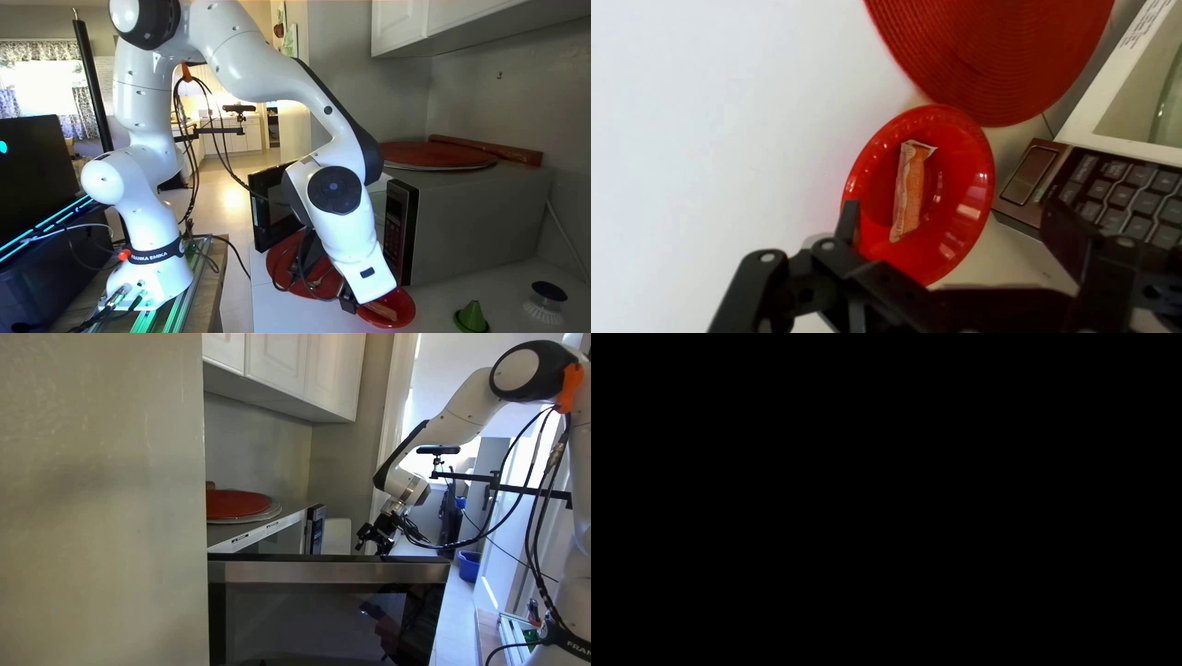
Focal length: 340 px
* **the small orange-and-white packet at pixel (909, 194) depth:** 28.7 cm
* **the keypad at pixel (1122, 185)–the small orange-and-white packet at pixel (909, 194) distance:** 16.7 cm
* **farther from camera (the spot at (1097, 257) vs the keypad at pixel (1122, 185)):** the keypad at pixel (1122, 185)
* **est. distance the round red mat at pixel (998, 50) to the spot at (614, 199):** 31.0 cm
